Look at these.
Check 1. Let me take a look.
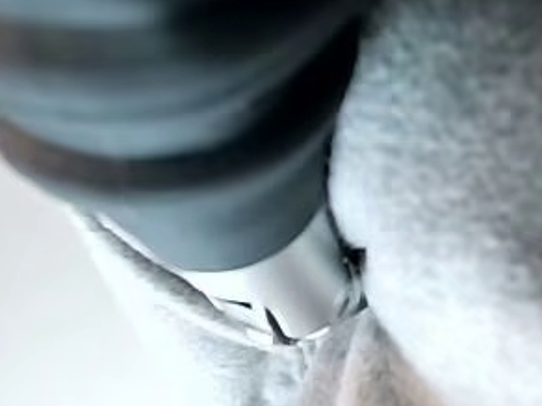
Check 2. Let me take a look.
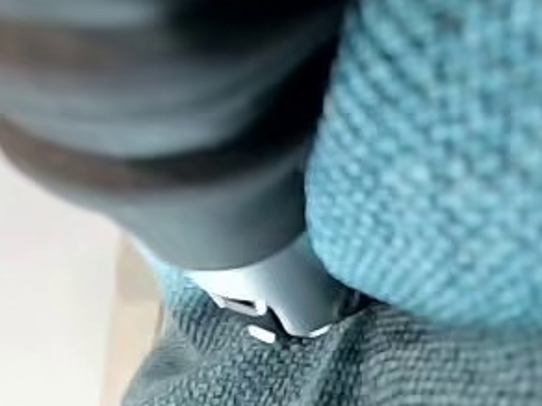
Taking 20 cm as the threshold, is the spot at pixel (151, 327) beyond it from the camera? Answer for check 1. no
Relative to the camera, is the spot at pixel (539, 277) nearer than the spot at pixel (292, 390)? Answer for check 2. yes
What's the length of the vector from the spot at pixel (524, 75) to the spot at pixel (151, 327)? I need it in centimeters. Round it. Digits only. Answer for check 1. 7
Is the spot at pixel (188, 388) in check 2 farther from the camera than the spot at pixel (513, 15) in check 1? yes
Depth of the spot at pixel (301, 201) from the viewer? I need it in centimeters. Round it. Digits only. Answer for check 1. 8
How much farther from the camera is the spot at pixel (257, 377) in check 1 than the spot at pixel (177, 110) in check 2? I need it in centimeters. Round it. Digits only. 4
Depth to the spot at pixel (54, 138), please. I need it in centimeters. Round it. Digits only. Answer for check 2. 7
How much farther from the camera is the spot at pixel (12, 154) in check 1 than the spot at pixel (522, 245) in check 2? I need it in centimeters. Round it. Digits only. 2
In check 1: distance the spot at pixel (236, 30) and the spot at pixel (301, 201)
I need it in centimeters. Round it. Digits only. 3
